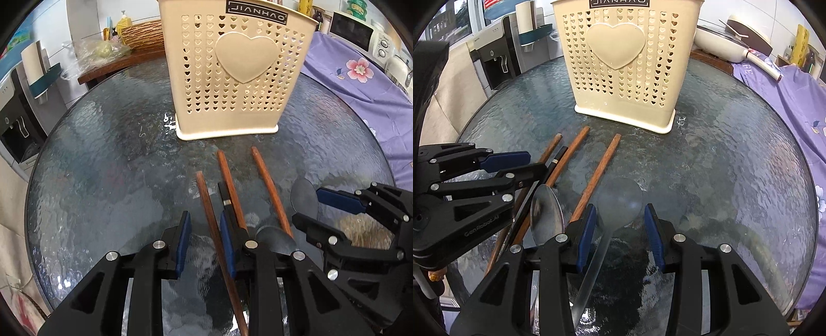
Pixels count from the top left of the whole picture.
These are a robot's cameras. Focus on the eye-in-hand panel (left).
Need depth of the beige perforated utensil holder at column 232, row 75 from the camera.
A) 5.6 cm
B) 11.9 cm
B

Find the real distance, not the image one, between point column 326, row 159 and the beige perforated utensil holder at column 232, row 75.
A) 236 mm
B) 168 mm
B

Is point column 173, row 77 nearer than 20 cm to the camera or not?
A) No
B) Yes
B

